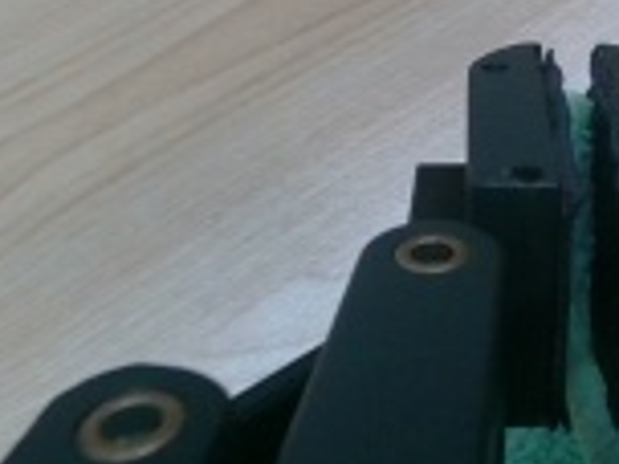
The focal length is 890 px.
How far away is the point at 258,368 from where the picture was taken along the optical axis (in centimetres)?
16.8

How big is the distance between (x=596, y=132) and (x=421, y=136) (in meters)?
0.082

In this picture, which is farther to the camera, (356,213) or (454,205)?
(356,213)

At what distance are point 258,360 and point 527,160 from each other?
0.303 feet

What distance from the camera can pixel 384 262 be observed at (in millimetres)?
78

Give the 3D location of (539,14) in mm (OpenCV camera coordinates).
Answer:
(49, -47, 183)

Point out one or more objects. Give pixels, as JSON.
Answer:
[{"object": "green cloth", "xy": [584, 319]}]

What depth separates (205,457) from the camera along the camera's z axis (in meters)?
0.063

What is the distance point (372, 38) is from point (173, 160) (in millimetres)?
47

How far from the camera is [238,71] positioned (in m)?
0.188

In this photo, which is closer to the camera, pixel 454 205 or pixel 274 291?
pixel 454 205

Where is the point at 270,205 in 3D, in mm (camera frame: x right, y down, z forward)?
(-7, -5, 178)

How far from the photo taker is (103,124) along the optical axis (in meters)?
0.188

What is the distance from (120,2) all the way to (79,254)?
55mm

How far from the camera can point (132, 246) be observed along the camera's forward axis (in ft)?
0.586

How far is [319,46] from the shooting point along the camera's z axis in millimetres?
187

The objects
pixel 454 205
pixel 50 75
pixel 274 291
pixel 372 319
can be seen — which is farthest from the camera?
pixel 50 75

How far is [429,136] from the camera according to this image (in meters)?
0.178
